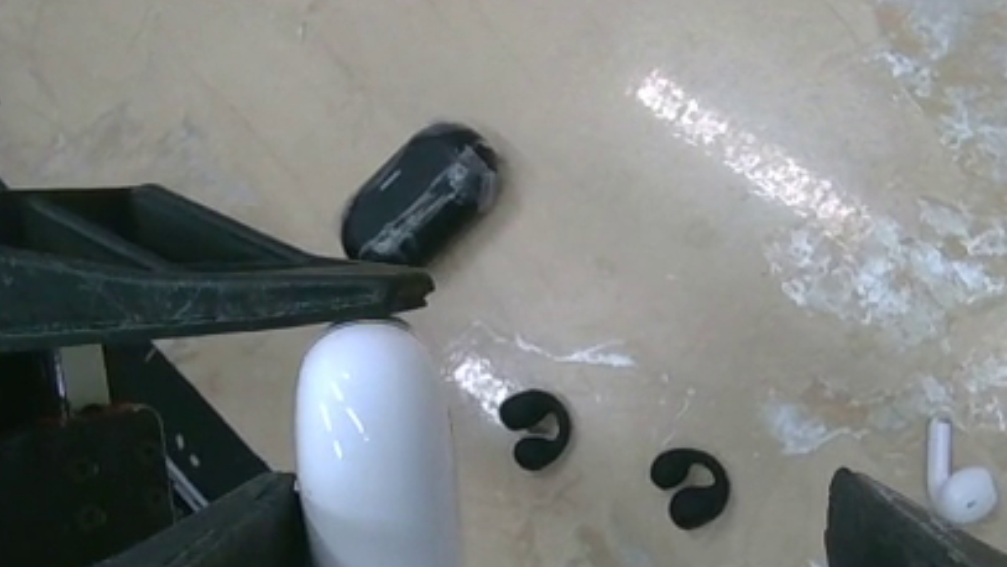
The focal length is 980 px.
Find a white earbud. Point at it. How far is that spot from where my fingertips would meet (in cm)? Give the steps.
Where the fingertips would meet: at (567, 494), depth ~ 14.9 cm
White earbud: at (958, 484), depth ~ 28.0 cm
Forward = object depth - fingertip depth = 28.0 - 14.9 = 13.1 cm
Right of the fingertips ~ 11.2 cm
Down from the fingertips ~ 1.3 cm
Straight-line distance = sqrt(forward**2 + right**2 + down**2) = sqrt(13.1**2 + 11.2**2 + 1.3**2) = 17.3 cm
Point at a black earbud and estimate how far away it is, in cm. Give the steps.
Pixel: (538, 429)
Edge pixels: (525, 389), (552, 464)
Size in pixels = sqrt((552 - 525)**2 + (464 - 389)**2) = 80 px
Physical size ~ 2.7 cm
Depth = focal length * physical size / size in pixels = 980 * 2.7 / 80 = 33.1 cm
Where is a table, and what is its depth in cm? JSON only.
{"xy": [1003, 65], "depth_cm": 29.7}
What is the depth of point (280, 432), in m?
0.385
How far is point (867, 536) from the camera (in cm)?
13.1
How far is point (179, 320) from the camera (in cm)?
14.3
